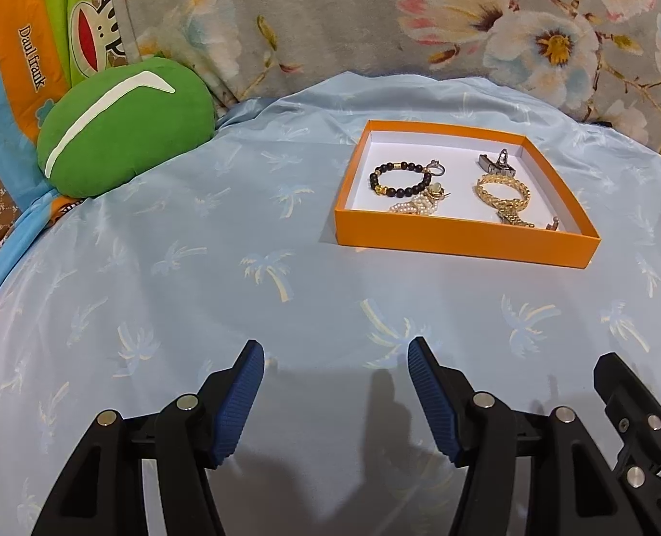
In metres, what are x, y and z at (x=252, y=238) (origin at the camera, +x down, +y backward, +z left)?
(-0.024, -0.231, 0.062)

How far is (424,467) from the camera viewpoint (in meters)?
0.10

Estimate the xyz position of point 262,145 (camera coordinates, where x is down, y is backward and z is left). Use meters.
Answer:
(-0.161, -0.358, 0.090)

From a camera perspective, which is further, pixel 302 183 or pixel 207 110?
pixel 207 110

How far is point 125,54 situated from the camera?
15.19 inches

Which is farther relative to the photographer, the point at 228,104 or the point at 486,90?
the point at 228,104

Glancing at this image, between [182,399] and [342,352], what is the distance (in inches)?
3.72

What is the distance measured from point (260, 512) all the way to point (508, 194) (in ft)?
1.03

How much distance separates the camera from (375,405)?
0.422 ft

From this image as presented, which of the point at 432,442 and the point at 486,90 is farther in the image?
the point at 486,90

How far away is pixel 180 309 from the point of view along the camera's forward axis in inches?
7.17

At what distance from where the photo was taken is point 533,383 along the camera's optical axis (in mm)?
121

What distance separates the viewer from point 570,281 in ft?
0.54

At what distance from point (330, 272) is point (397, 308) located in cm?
5.3

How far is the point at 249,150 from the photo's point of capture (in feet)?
1.14

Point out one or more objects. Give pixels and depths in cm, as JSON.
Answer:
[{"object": "blue sheet", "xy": [190, 290], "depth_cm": 19.4}]

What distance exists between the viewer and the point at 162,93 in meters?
0.38

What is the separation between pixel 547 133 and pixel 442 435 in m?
0.42
